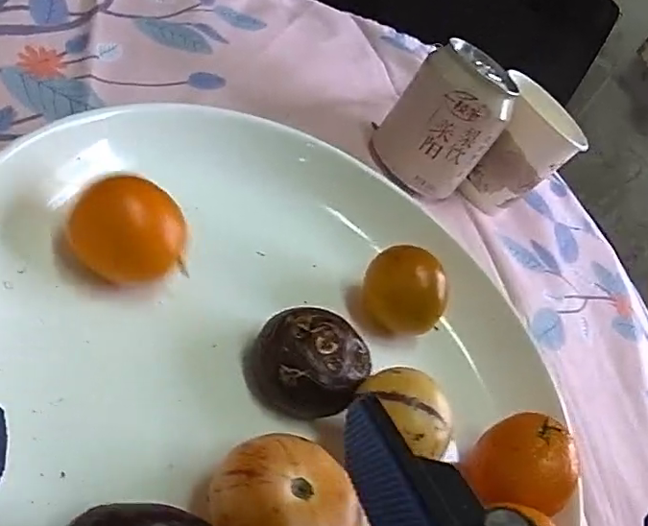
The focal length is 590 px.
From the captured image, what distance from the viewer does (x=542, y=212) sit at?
450mm

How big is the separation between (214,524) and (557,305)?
299 millimetres

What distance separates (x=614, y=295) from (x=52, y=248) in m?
0.399

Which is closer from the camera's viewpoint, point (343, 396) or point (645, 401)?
point (343, 396)

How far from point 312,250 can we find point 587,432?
0.193 m

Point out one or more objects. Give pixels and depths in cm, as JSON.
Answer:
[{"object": "blurred orange", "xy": [128, 228], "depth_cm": 18.1}, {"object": "white plate", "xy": [11, 356], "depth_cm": 15.4}]

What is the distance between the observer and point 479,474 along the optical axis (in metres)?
0.209

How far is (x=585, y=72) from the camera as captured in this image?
1.425 metres

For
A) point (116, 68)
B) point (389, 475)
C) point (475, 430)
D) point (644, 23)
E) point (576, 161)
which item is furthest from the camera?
point (576, 161)

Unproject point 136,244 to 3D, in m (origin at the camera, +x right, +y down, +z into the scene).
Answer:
(-0.060, -0.006, 0.183)

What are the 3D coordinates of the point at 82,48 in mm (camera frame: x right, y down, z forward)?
(-125, -117, 284)

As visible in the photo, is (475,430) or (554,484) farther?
(475,430)

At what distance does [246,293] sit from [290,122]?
15.1 cm

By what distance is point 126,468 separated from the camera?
0.516ft

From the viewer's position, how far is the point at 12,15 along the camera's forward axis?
268 mm

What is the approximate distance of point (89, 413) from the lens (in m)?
0.161

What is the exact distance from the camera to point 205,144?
0.243 metres

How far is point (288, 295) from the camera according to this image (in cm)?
24.3
